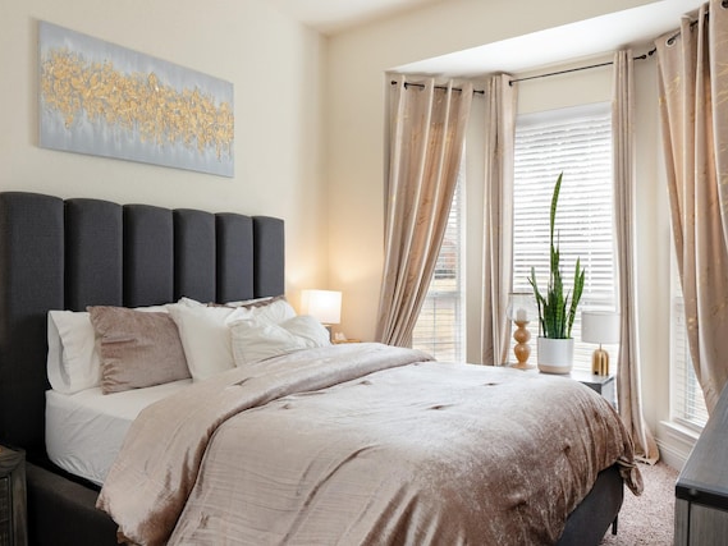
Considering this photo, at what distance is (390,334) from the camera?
4181 millimetres

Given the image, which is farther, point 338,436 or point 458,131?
point 458,131

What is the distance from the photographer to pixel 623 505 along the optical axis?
2.89 meters

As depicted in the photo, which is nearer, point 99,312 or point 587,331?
point 99,312

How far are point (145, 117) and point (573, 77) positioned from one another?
2814 millimetres

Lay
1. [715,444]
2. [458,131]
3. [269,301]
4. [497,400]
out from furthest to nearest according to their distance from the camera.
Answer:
[458,131], [269,301], [497,400], [715,444]

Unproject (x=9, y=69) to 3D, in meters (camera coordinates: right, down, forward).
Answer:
(-1.58, -0.91, 2.50)

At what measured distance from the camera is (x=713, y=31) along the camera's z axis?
3.03m

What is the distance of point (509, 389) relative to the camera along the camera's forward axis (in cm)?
221

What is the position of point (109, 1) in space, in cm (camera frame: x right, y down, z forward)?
(-131, -140, 289)

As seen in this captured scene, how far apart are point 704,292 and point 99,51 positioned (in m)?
3.41

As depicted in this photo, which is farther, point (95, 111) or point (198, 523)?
point (95, 111)

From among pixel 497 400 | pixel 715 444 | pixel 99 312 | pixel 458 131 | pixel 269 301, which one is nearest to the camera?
pixel 715 444

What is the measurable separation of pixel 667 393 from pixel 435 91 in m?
2.63

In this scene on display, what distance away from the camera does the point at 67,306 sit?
2608 millimetres

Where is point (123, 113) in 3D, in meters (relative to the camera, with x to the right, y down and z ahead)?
(-1.26, -0.84, 2.94)

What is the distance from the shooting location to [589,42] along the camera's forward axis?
361 centimetres

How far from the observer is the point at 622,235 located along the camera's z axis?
3.61 metres

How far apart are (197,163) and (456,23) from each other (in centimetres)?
197

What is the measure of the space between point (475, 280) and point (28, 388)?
299cm

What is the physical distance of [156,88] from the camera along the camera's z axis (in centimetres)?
310

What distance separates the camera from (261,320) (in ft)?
9.79

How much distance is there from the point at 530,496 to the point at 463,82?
3319 mm
